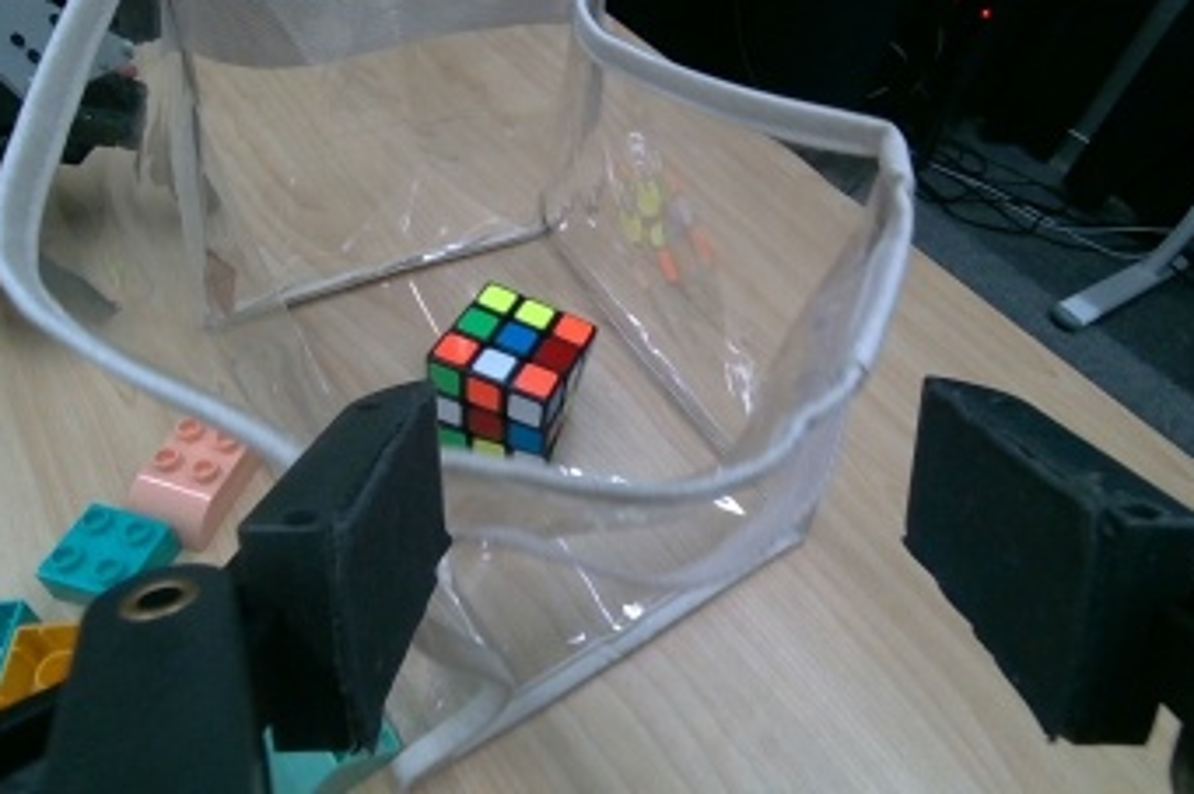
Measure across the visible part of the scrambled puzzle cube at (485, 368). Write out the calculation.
True size ≈ 5.8 cm
Endpoints: (434, 349), (565, 399)
Apparent size = √((565 - 434)² + (399 - 349)²) = 140 px
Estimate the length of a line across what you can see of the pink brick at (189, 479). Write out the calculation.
True size ≈ 3.3 cm
Endpoints: (156, 458), (230, 505)
Apparent size = √((230 - 156)² + (505 - 458)²) = 88 px
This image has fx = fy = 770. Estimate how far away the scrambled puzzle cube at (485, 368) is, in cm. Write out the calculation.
Depth = focal length · true size / apparent size = 770 · 5.8 / 140 = 31.9 cm
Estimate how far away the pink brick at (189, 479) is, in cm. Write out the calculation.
Depth = focal length · true size / apparent size = 770 · 3.3 / 88 = 28.9 cm
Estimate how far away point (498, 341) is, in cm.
32.6
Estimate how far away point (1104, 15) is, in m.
1.79
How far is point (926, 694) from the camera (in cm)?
31.8
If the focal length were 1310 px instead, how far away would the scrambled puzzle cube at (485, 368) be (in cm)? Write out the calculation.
Depth = focal length · true size / apparent size = 1310 · 5.8 / 140 = 54.3 cm
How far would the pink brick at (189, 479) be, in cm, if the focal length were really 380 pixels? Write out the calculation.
Depth = focal length · true size / apparent size = 380 · 3.3 / 88 = 14.2 cm
